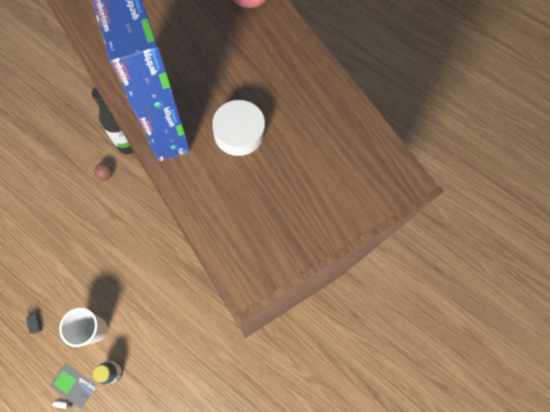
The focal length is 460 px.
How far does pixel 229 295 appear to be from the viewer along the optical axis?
0.45m

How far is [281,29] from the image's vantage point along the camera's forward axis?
0.55 m

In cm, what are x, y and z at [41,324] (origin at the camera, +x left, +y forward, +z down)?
(50.8, 95.9, 25.9)

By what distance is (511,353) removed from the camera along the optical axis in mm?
1002

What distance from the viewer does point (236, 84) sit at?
0.52m

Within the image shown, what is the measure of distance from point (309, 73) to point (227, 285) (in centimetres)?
26.1

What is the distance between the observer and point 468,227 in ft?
3.55

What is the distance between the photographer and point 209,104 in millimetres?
513

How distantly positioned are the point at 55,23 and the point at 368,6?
0.85 metres

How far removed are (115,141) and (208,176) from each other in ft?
2.06

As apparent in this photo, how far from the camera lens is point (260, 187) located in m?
0.49

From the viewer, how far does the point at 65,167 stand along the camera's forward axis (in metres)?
1.08

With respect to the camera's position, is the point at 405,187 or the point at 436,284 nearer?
the point at 405,187

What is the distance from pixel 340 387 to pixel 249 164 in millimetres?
650

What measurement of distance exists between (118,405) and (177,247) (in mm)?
350

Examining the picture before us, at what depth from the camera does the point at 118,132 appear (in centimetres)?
98.7

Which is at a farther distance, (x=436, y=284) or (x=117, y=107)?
(x=436, y=284)

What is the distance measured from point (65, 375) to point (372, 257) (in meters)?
0.71

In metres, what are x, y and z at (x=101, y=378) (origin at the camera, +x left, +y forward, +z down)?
(0.335, 0.859, 0.333)

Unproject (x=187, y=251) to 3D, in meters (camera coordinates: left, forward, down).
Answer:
(0.201, 1.030, 0.104)
